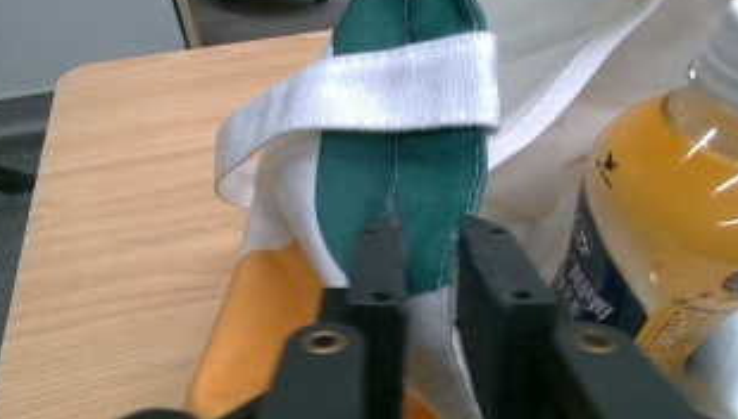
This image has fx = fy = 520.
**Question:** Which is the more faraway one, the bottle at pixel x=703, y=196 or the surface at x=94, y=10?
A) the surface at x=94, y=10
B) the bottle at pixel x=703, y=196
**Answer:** A

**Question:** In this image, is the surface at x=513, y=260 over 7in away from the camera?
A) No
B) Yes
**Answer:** A

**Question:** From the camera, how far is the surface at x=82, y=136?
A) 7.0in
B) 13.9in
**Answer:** B

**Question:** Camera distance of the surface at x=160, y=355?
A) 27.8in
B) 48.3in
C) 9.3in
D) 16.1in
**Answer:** C

